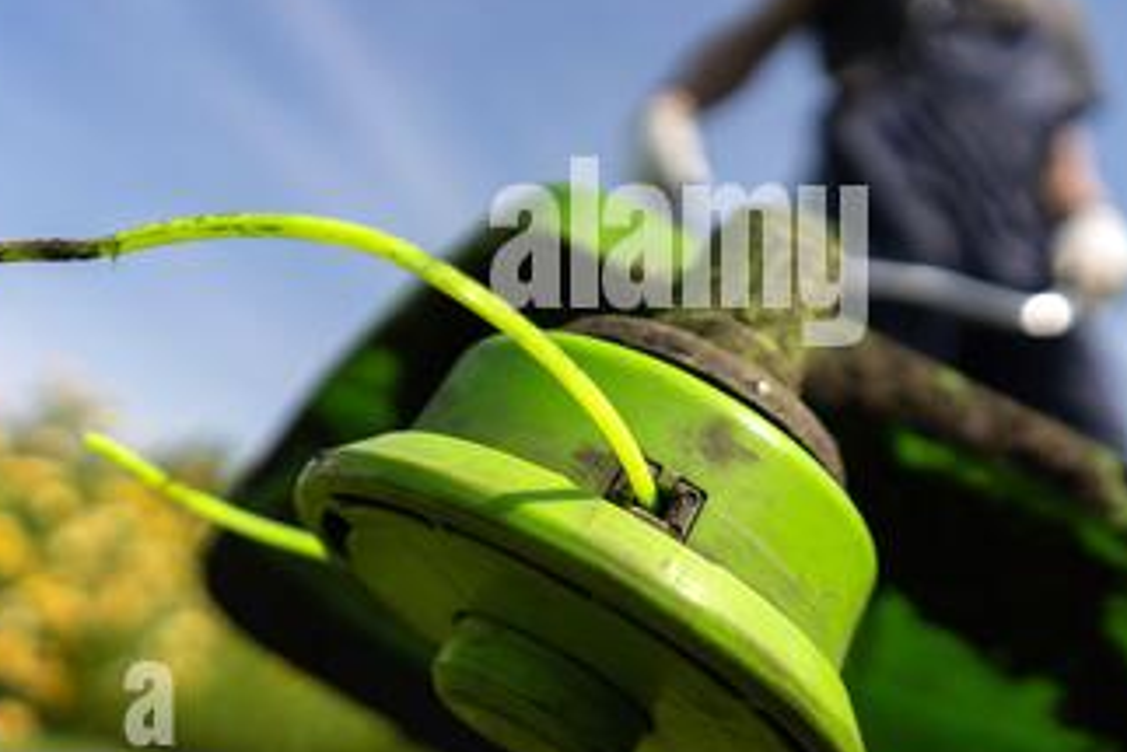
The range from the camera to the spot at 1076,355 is 3.1m.
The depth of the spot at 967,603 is 2.4m.
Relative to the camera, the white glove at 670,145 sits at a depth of 3.1m.
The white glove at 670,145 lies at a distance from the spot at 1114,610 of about 1.0m.
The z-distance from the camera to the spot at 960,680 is 2.4m.
